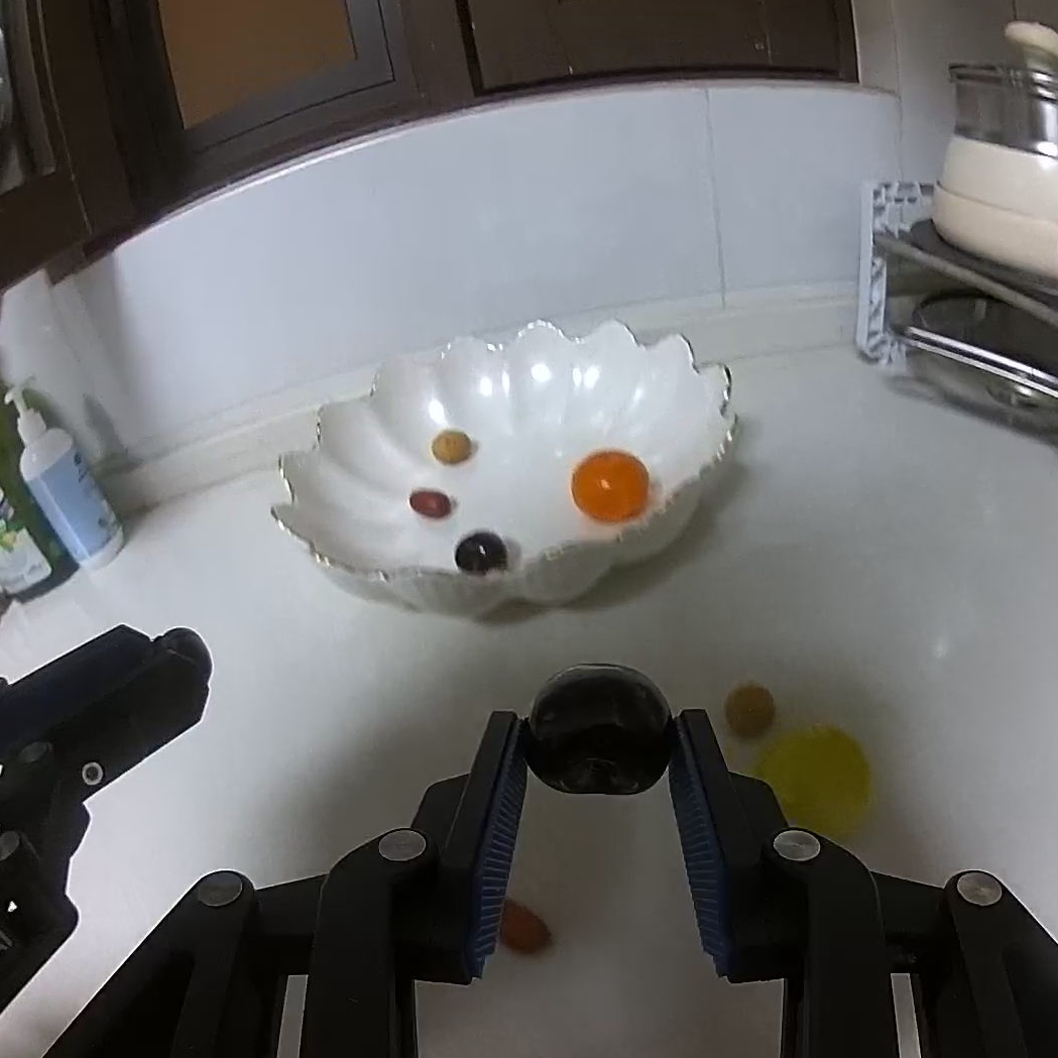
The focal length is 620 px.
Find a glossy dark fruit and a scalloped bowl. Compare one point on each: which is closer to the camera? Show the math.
Glossy dark fruit: at (596, 729), depth ≈ 11.1 cm
Scalloped bowl: at (540, 401), depth ≈ 46.1 cm
Depths: 11.1 < 46.1
Closer to the camera: glossy dark fruit
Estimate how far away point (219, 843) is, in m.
0.239
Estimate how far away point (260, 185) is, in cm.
36.7
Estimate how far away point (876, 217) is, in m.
0.402
